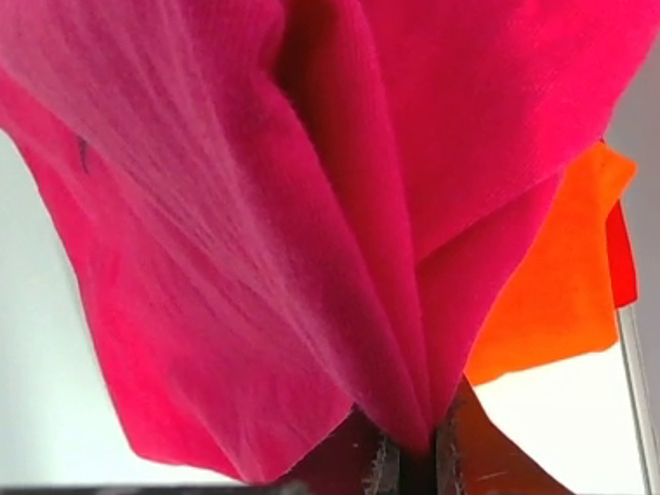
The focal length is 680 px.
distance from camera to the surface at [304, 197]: 0.102 m
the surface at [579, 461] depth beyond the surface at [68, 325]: 0.063 m
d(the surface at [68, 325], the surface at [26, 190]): 0.067 m
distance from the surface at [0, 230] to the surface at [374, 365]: 0.288 m
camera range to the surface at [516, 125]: 0.128 m
